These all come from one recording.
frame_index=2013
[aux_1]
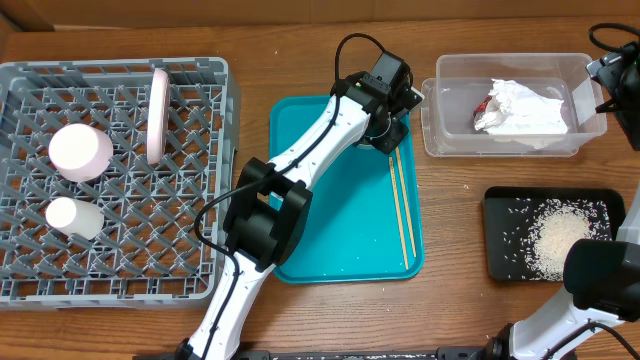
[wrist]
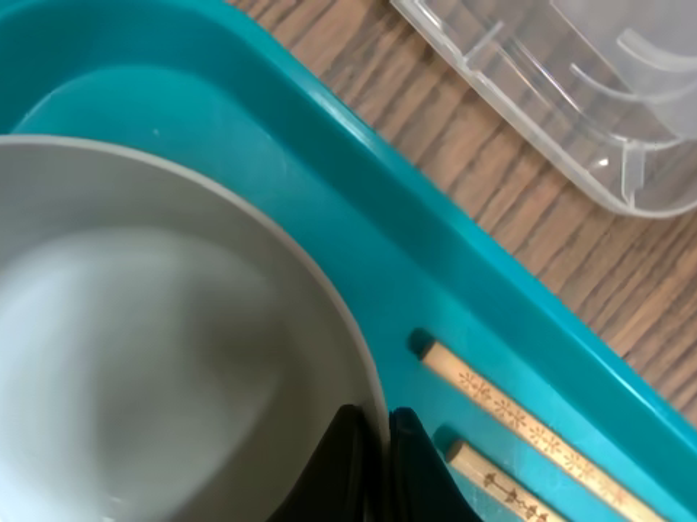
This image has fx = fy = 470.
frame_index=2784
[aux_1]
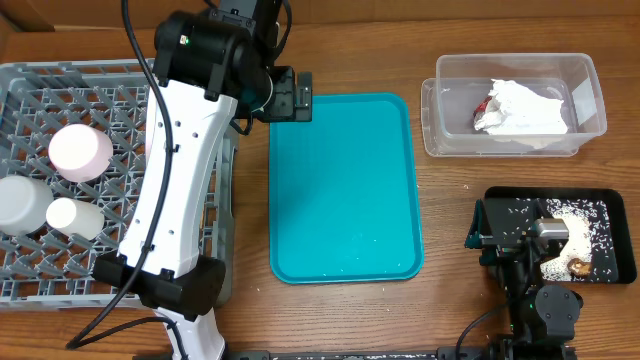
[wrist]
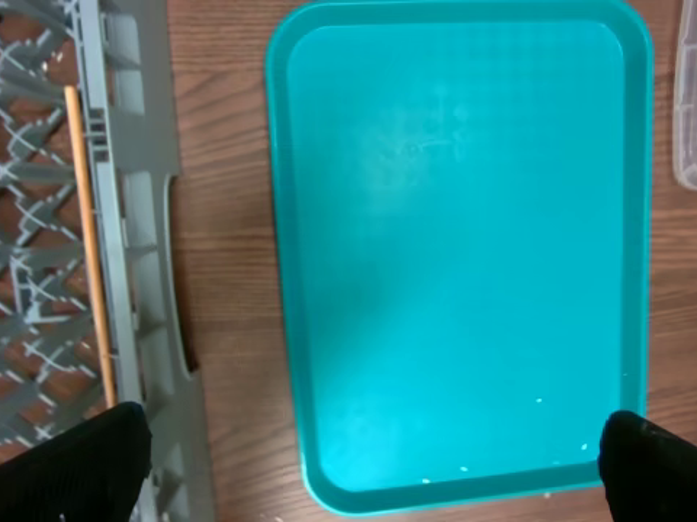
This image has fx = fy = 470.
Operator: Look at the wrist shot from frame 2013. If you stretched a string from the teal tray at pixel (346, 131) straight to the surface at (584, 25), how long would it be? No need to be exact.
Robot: Approximately 8 cm
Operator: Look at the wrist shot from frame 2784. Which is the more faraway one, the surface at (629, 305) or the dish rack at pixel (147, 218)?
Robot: The surface at (629, 305)
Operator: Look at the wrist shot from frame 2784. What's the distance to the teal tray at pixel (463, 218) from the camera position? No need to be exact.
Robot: Approximately 38 cm
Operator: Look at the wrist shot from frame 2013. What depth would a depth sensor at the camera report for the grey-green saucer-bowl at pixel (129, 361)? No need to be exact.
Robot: Approximately 12 cm
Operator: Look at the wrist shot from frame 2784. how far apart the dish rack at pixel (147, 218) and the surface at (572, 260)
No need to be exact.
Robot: Approximately 33 cm
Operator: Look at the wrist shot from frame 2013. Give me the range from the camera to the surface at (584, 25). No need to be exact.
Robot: Approximately 13 cm
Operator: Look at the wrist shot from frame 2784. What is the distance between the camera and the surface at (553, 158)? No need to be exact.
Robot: Approximately 38 cm
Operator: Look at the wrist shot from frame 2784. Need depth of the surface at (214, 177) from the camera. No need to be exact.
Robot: Approximately 37 cm
